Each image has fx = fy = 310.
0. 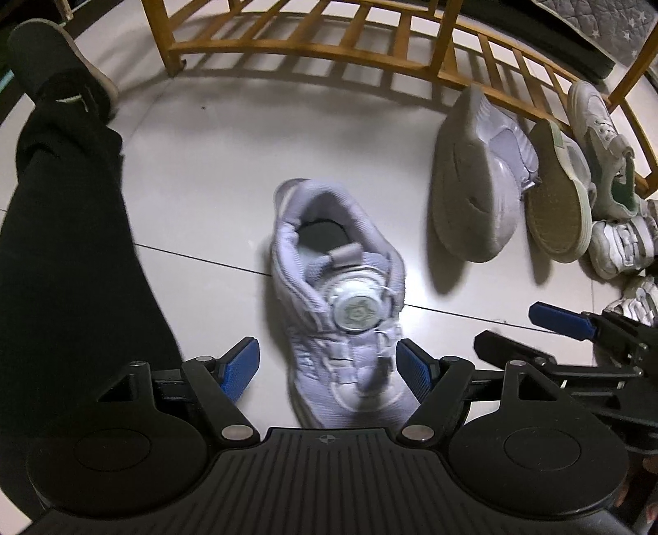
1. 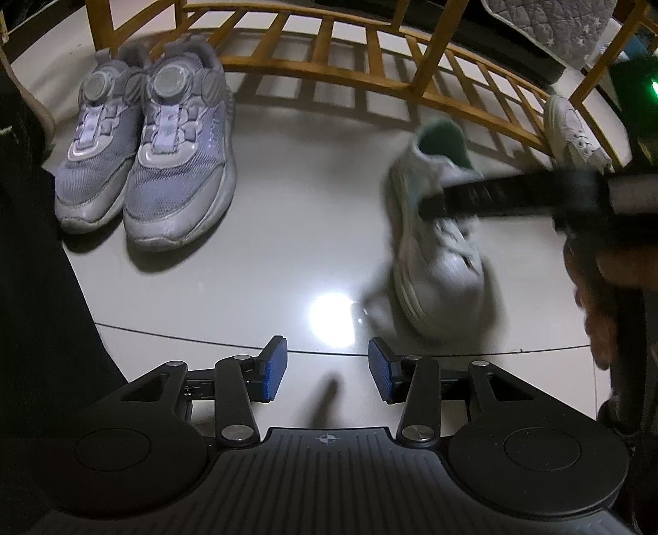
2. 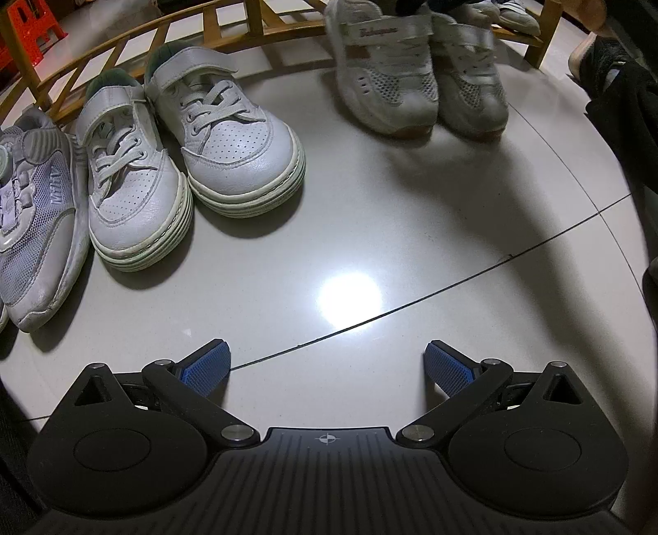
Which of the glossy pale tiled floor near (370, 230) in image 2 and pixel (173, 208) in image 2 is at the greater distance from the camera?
The glossy pale tiled floor near (370, 230) in image 2
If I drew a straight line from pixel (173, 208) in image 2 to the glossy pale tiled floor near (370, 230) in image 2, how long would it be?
12.3 cm
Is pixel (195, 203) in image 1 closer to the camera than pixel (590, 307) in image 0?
Yes
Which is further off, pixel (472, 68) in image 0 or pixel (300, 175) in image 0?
Pixel (472, 68) in image 0
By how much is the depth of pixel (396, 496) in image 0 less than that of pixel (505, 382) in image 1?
3.5 cm
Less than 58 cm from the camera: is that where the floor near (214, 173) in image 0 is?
Yes
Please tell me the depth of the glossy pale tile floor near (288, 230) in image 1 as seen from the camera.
23.9 cm
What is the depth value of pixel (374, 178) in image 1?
27.9 cm
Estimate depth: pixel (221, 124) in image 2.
17.6 cm
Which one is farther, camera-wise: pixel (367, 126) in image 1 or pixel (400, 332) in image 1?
Pixel (367, 126) in image 1
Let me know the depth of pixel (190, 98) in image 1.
18.4 cm
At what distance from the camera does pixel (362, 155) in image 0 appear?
30.7 cm
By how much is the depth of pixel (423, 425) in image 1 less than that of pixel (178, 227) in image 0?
21.1 cm
